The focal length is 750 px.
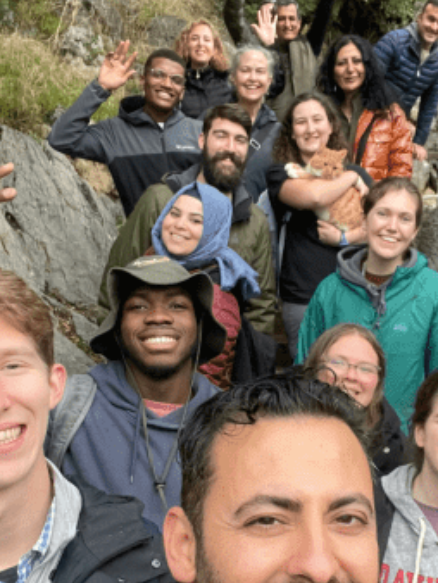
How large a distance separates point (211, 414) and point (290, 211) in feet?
10.3

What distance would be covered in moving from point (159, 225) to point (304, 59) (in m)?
3.13

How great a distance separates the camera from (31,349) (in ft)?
5.97

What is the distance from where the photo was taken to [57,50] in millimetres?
9784

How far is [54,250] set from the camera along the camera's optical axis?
5.59 m

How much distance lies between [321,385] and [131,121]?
12.6 feet

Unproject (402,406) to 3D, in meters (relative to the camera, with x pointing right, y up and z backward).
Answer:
(0.88, -0.55, -3.46)

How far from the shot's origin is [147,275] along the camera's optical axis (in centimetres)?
266

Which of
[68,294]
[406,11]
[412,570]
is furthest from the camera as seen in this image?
[406,11]

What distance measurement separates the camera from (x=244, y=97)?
508 centimetres

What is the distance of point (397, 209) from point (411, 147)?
2.49 m

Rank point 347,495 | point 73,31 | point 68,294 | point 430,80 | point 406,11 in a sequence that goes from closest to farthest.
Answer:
point 347,495
point 68,294
point 430,80
point 73,31
point 406,11

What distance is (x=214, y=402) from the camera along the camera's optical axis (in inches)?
55.6

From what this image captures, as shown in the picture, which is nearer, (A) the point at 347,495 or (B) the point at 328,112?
(A) the point at 347,495

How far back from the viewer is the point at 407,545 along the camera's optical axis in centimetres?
226

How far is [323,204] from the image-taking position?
423 centimetres

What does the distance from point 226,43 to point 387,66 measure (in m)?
7.45

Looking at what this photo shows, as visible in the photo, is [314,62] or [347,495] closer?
[347,495]

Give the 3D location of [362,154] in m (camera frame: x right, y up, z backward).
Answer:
(1.06, 1.00, -5.51)

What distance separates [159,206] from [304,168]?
98 cm

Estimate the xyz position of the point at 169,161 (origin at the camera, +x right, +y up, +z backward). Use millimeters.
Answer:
(-304, 819, -4920)

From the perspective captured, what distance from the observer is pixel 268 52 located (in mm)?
5453

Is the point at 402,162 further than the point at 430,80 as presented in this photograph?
No
